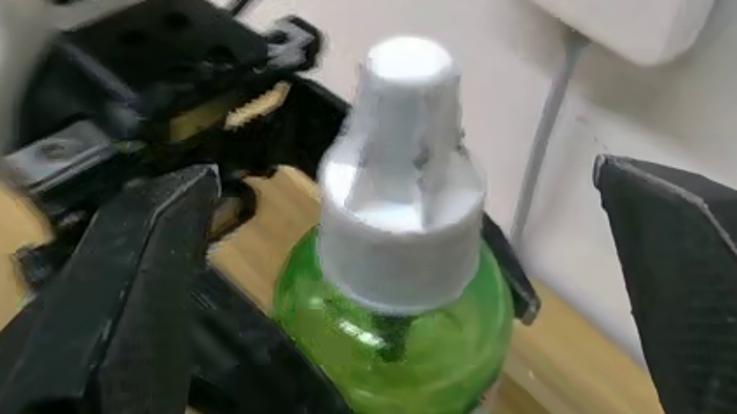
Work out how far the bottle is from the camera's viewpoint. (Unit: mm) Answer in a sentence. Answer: It's about 109 millimetres away.
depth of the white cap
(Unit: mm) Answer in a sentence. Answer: The camera is 100 millimetres from the white cap.
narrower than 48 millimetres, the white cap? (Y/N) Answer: Y
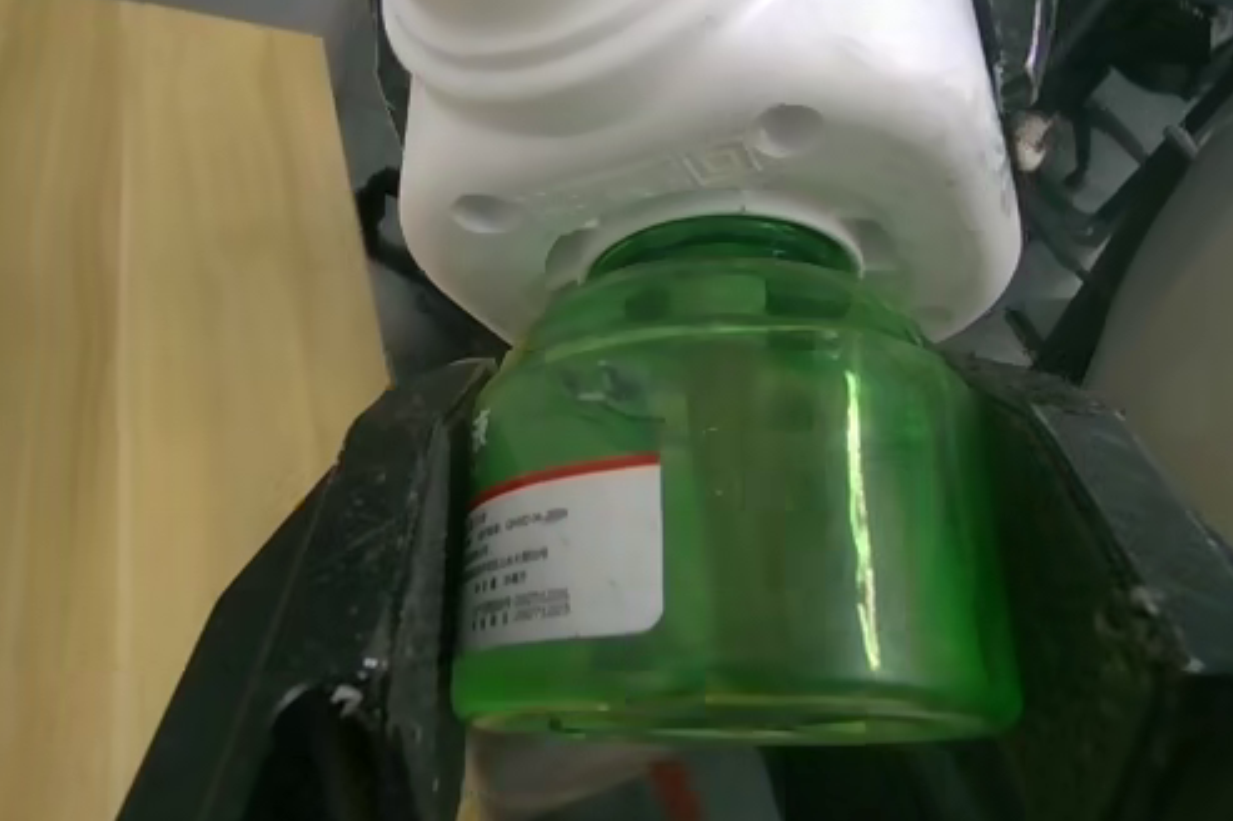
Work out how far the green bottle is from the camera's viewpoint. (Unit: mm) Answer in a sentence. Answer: It's about 65 millimetres away.
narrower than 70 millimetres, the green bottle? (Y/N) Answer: Y
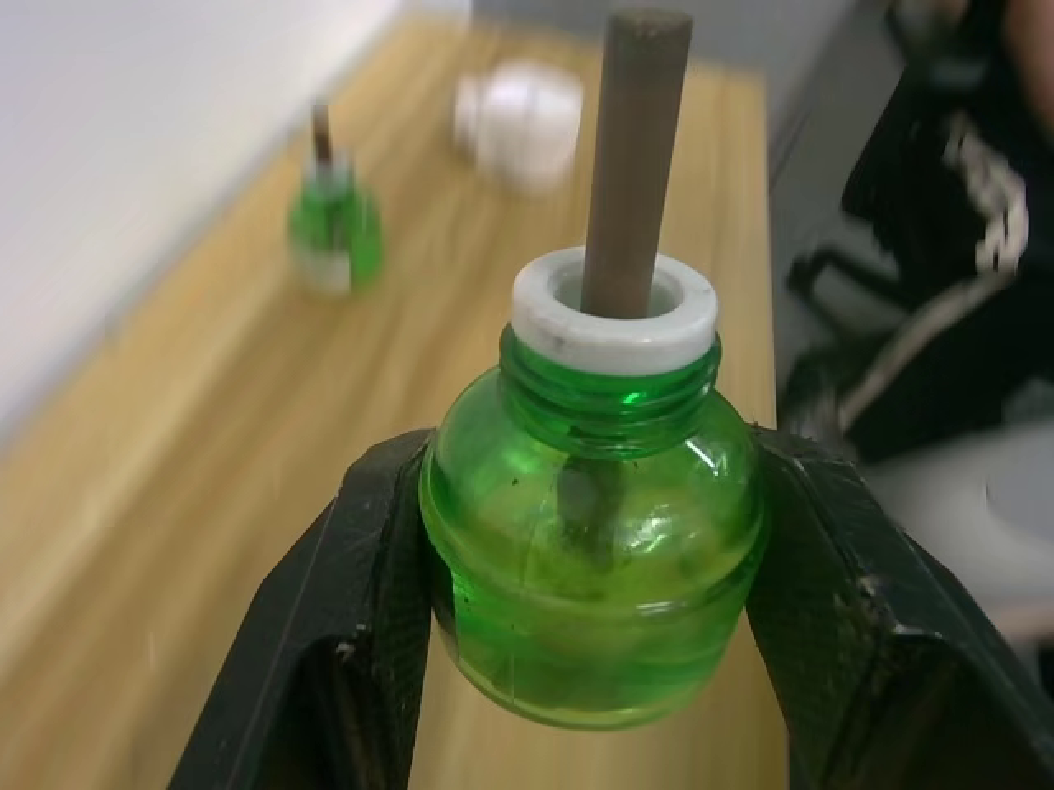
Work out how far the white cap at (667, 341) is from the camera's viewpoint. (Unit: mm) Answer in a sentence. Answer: It's about 63 millimetres away.
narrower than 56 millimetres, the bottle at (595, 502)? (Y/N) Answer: Y
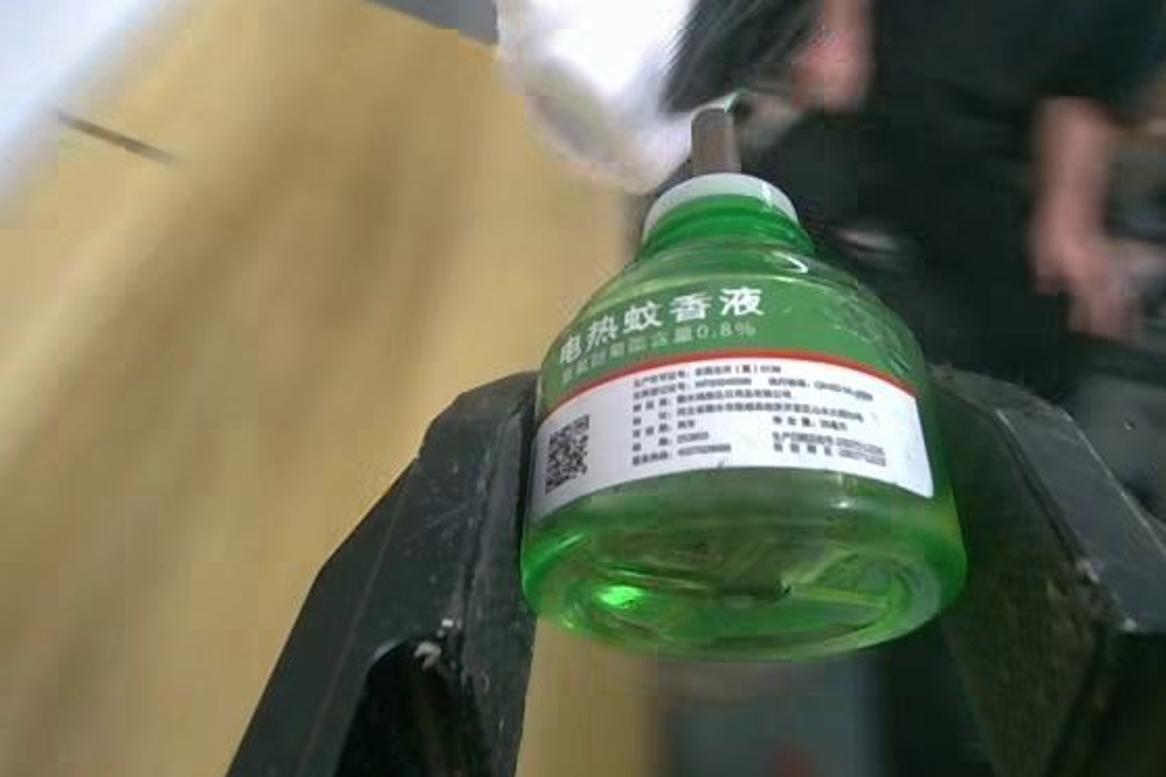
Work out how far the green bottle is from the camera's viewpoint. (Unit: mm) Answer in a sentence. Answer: It's about 64 millimetres away.
